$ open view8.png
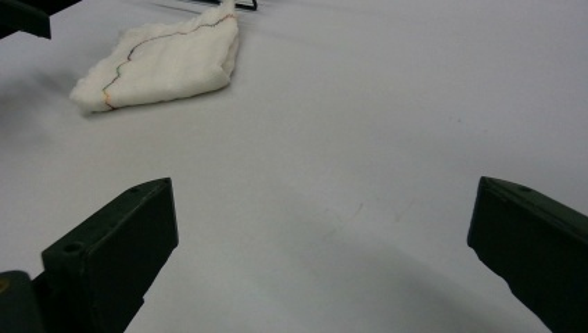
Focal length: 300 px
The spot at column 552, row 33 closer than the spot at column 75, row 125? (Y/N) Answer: Y
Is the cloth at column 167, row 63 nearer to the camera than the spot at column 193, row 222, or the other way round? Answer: The spot at column 193, row 222 sits closer.
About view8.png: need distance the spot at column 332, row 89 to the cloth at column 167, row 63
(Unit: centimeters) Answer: That's roughly 14.9 cm.
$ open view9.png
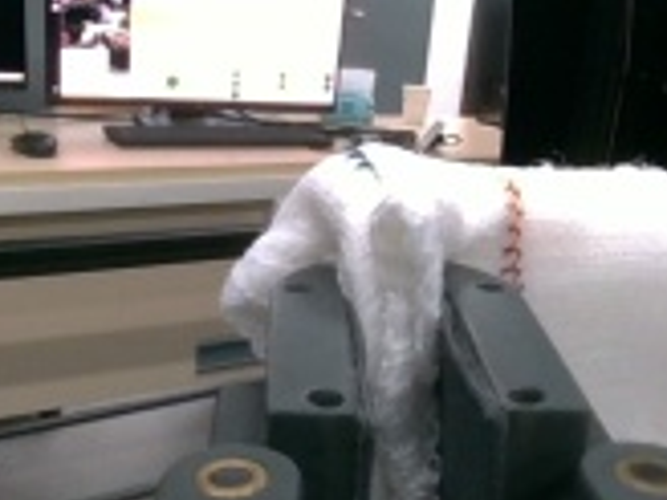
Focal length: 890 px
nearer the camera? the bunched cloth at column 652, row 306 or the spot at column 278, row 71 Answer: The closer one is the bunched cloth at column 652, row 306.
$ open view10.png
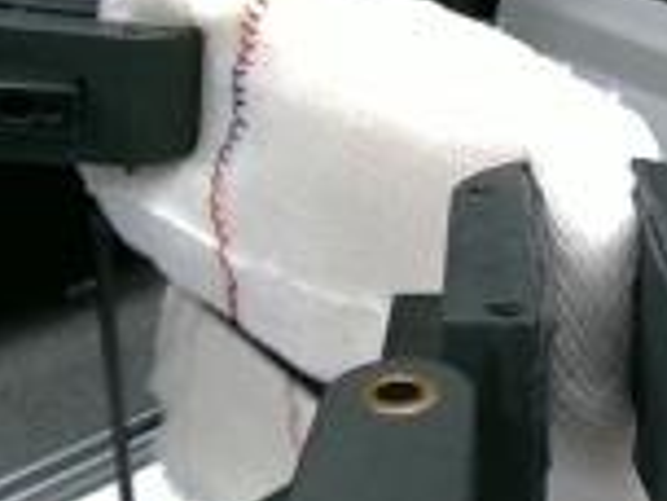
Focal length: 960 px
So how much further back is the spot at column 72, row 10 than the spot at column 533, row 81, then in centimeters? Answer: My estimate is 5.9 cm.
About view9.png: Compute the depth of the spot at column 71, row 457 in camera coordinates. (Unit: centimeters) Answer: That's 189.3 cm.
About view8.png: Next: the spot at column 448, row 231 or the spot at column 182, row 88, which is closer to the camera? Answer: Closer: the spot at column 448, row 231
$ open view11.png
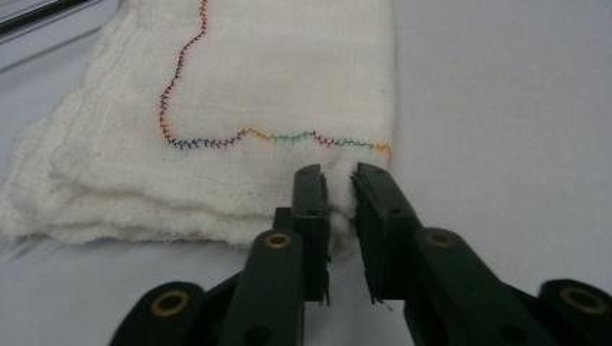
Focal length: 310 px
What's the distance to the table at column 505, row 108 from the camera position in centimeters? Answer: Approximately 14.9 cm.
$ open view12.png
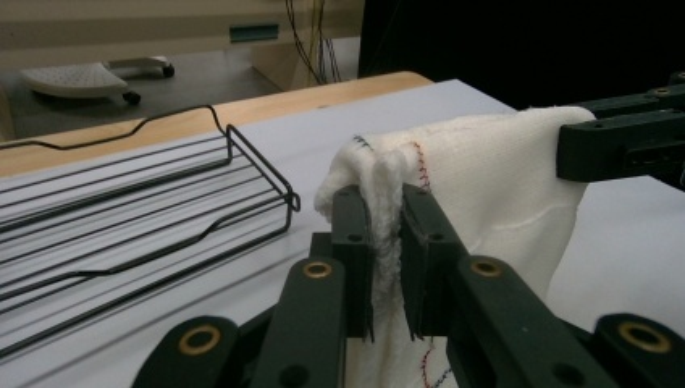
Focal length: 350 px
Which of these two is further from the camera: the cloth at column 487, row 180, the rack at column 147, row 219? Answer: The rack, by depth.
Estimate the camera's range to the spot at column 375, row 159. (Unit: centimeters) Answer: Roughly 9.4 cm.
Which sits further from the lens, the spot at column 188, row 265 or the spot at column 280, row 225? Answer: The spot at column 280, row 225 is the more distant one.
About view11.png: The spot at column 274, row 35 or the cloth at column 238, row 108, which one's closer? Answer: The cloth at column 238, row 108 is nearer.
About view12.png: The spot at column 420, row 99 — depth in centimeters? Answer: Depth: 52.7 cm.
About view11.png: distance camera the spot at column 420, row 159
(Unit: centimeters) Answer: It's about 13.3 cm away.
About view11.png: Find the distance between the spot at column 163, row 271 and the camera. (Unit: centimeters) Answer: Roughly 10.8 cm.
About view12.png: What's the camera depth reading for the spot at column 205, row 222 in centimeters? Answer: 28.4 cm, roughly.
